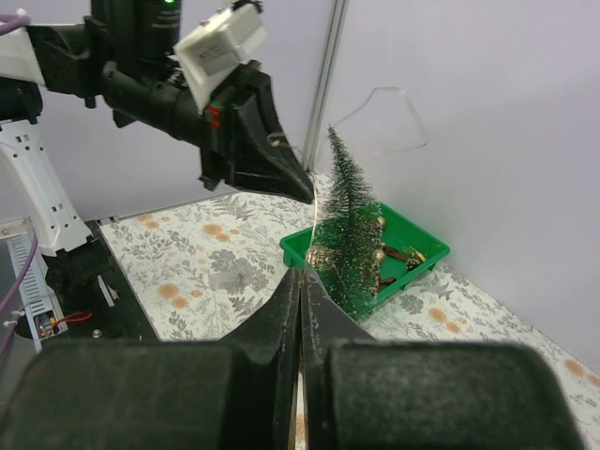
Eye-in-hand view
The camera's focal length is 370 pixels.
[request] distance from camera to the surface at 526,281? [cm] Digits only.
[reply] 82
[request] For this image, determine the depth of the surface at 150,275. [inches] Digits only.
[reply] 30
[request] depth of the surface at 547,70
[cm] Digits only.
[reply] 68
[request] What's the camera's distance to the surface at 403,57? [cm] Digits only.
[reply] 90
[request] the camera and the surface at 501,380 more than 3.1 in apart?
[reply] no
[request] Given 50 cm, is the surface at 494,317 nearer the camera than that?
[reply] no
